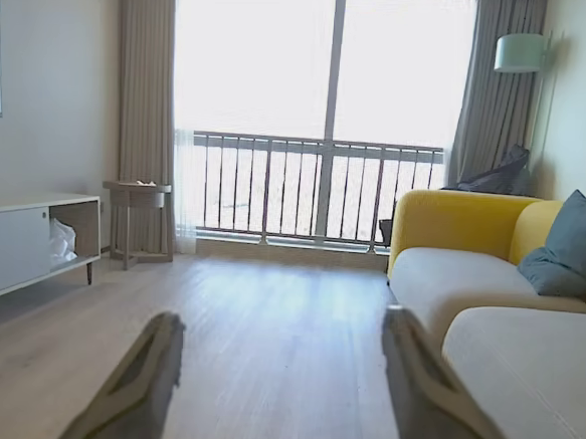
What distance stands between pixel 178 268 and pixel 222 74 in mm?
1421

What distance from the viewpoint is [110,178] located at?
3.376m

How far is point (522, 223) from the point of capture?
97.25 inches

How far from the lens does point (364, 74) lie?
3.531 meters

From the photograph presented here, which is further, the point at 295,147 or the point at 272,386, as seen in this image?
the point at 295,147

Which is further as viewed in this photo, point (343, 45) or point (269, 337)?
point (343, 45)

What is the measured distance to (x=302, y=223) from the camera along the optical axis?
3665mm

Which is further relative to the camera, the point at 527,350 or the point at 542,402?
the point at 527,350

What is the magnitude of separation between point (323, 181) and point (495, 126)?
1.201 meters

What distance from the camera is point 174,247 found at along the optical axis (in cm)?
359.2

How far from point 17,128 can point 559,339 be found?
246.3cm

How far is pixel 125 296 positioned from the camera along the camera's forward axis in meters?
2.535

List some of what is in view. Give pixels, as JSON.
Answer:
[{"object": "balcony window", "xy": [331, 85]}]

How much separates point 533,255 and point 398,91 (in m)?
1.903

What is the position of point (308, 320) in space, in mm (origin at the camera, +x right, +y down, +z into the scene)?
(71, 487, 2351)

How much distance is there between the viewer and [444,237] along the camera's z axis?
2.652m

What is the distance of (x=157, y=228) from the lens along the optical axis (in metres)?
3.354

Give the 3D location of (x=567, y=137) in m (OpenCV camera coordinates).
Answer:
(1.520, -0.453, 2.813)
